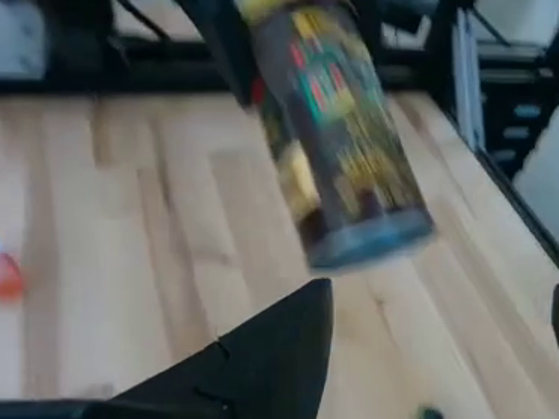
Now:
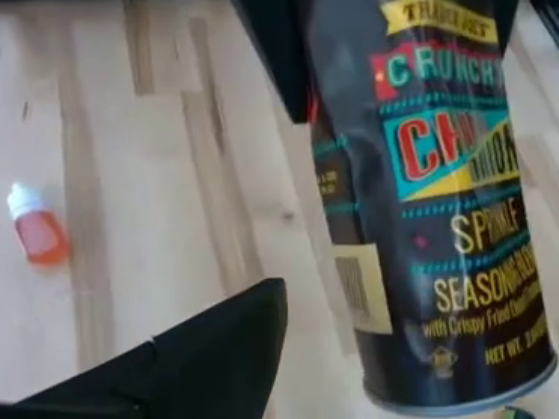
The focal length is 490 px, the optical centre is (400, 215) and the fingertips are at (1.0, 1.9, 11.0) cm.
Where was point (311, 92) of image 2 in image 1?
[257, 82]
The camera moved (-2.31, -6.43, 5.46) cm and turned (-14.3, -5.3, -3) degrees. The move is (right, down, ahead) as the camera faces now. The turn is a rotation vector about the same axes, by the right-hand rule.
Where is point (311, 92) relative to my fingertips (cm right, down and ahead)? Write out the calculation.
Same point in image 1: (257, 82)
Lens distortion: small
With the camera's turn undone = (257, 82) rotated by (14.3, 5.3, 3) degrees = (304, -64)
Parallax in y = -64 - 92 = -156 px
Pixels from centre = -64 - 215 = -279 px
Depth = (focal length * move down - pixels from centre * move ahead) / parallax = (490 * (-6.43) - (-279) * 5.46) / (-156) = (-3150.7 - (-1523.34)) / (-156) = -1627.36 / (-156) = 10.4 cm
Right of the camera = (x - centre x) * depth / focal length = (311 - 400) * 10.4 / 490 = -1.9 cm
Down from the camera = (y - centre y) * depth / focal length = (92 - 215) * 10.4 / 490 = -2.6 cm
From the fingertips = (right, down, depth) - fingertips = (-1.9, -2.6, 10.4) - (1.0, 1.9, 11.0) = (-2.9, -4.5, -0.6) cm
Between the fingers? no
